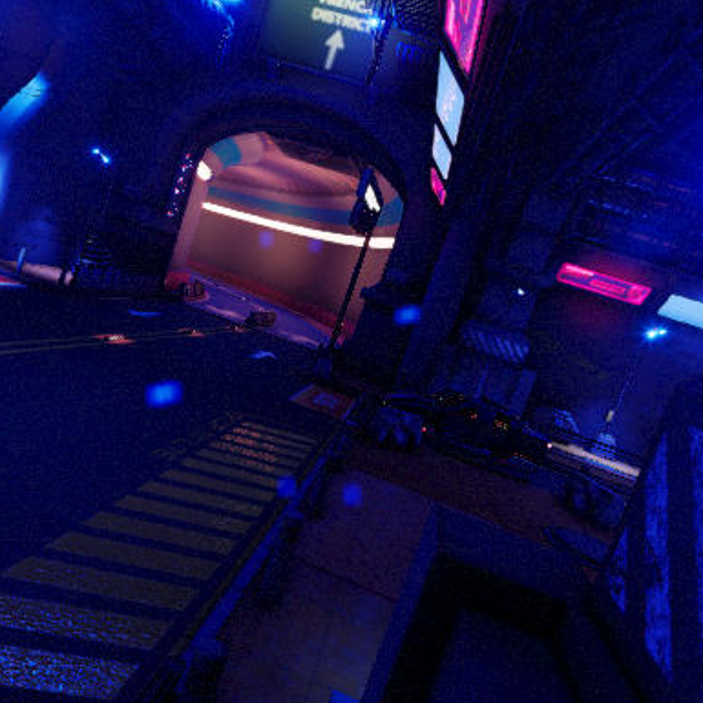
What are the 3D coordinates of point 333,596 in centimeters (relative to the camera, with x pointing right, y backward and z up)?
(-25, -720, -301)

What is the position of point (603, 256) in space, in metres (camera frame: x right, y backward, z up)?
(11.03, -26.98, 4.21)

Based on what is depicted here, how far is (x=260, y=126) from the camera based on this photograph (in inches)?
1302

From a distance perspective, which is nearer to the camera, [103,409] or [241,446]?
[103,409]

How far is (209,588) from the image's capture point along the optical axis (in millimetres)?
6723

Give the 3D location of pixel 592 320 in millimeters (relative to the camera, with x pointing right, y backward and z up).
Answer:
(11064, -28263, 1441)

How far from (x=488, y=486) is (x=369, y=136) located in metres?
21.0

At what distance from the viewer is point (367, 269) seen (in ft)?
159

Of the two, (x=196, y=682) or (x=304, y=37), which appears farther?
(x=304, y=37)

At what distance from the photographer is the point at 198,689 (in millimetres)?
3775

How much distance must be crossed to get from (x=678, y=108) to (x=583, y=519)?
9.77 metres

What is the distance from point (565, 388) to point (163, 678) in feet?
91.0

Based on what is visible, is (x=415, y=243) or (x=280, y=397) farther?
(x=415, y=243)

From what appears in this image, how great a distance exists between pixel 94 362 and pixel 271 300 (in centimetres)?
4813

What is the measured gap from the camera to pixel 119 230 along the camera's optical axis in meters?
29.1

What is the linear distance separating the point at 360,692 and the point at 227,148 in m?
36.8

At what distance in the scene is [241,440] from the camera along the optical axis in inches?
492

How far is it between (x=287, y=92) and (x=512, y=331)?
16.0 m

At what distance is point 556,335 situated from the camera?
93.5 feet

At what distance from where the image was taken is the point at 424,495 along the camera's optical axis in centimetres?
1256

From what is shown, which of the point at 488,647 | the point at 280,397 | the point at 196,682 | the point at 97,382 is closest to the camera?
the point at 488,647

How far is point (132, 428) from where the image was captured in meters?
10.9

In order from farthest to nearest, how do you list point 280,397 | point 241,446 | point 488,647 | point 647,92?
1. point 280,397
2. point 647,92
3. point 241,446
4. point 488,647
